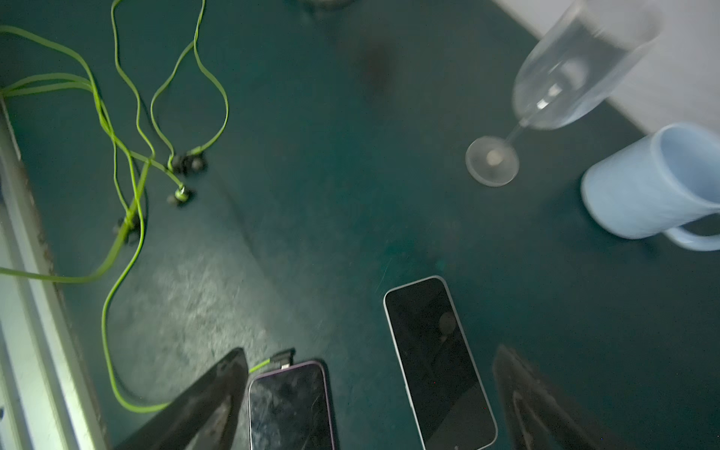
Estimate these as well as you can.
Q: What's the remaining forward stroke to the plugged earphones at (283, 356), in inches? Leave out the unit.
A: 4.1
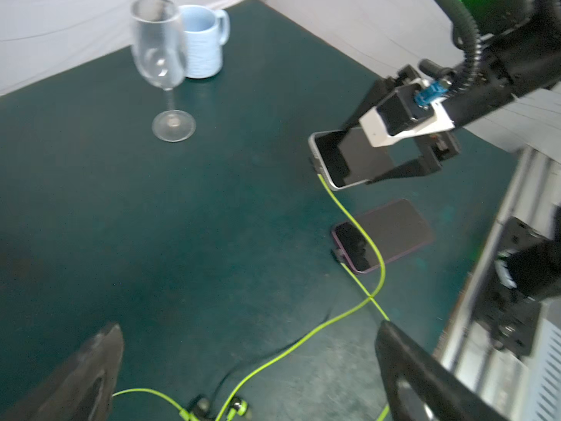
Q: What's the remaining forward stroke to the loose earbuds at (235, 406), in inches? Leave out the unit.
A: 3.2
